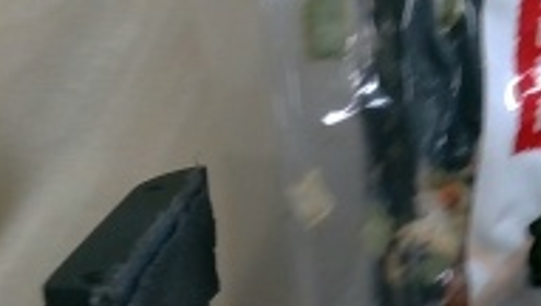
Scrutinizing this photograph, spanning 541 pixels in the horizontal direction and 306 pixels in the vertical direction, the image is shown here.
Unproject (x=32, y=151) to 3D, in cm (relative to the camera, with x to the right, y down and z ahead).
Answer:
(-5.2, 0.0, 14.7)

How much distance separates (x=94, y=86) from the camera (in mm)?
157

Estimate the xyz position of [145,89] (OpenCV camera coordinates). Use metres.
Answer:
(-0.030, -0.016, 0.159)

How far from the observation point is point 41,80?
15.5 centimetres

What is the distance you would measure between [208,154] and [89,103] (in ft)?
0.099

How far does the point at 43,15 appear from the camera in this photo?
0.536 feet

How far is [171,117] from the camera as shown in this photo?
0.157 metres

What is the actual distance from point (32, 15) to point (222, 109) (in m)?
0.052

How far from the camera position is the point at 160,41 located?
0.547 feet

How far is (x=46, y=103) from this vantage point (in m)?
0.153

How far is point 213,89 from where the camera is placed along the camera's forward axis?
0.536ft

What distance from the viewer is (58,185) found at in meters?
0.144

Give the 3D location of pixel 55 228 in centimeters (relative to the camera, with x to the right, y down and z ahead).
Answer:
(-4.6, 1.6, 14.0)

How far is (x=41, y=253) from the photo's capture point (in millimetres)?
137
